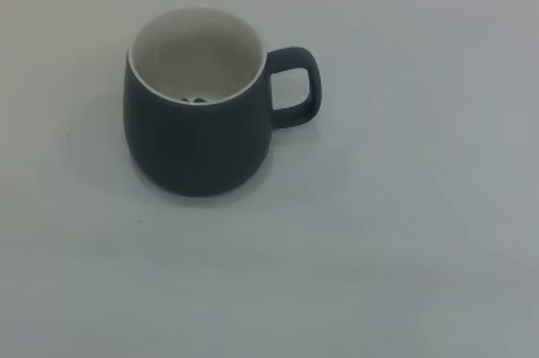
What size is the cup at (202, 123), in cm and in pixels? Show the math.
True size ≈ 11.1 cm
Edges: (171, 190), (249, 26)
Apparent size = √((249 − 171)² + (190 − 26)²) = 182 px
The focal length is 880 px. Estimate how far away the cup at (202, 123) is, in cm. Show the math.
Depth = focal length × true size ÷ apparent size = 880 × 11.1 ÷ 182 = 53.7 cm
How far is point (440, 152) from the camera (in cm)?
59.1
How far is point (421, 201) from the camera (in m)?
0.572
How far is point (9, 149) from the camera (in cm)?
58.3
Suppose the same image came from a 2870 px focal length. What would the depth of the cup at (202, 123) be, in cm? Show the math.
Depth = focal length × true size ÷ apparent size = 2870 × 11.1 ÷ 182 = 175.0 cm
